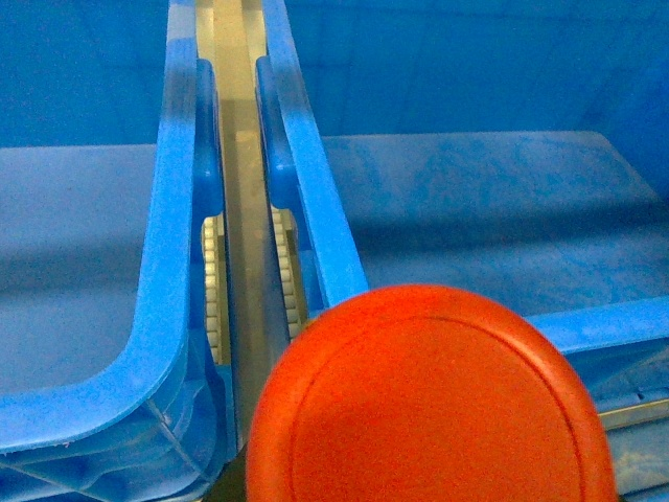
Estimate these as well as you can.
> Tell me how far into the scene the red button @ (428, 404) sits, measured from the camera.
A. 27 centimeters B. 17 centimeters C. 11 centimeters D. 7 centimeters
D. 7 centimeters
> Need to know if the point at (236, 420) is further from the camera than the point at (637, 228).
A. Yes B. No
B. No
> How far off is the point at (419, 432) from whoever took this picture?
A. 4 centimeters B. 3 centimeters C. 7 centimeters
C. 7 centimeters
